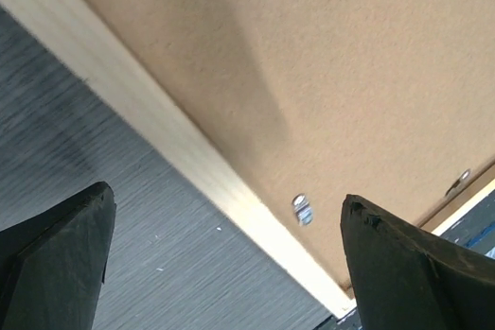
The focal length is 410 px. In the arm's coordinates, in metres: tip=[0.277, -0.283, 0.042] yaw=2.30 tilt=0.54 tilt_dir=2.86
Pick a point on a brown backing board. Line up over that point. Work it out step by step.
Brown backing board: at (363, 48)
Going straight down, the gripper lands at: (202, 165)
Error right in the image ≈ 0.078 m
Error up in the image ≈ 0.036 m
Image right, in the arm's axes = (cos(yaw), sin(yaw)) = (cos(2.30), sin(2.30)) = (-0.666, 0.746)
Image up, in the arm's axes = (-sin(yaw), cos(yaw)) = (-0.746, -0.666)
Move = error right × image right + error up × image up = 0.078 × (-0.666, 0.746) + 0.036 × (-0.746, -0.666) = (-0.079, 0.034) m
Target = tip + move = (0.277, -0.283) + (-0.079, 0.034) = (0.198, -0.249) m
Length of the move = √((-0.079)² + 0.034²) = 0.086 m
Already lined up (within 0.02 m)? 0.086 ≥ 0.02, so no
